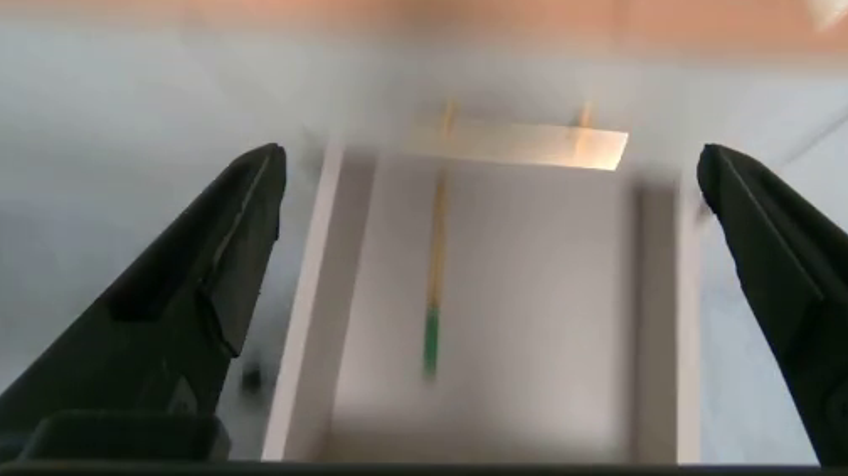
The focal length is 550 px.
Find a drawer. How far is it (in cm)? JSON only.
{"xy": [564, 384], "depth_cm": 58.2}
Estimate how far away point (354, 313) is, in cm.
61.4
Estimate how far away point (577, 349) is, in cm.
59.3
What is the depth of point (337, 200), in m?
0.528
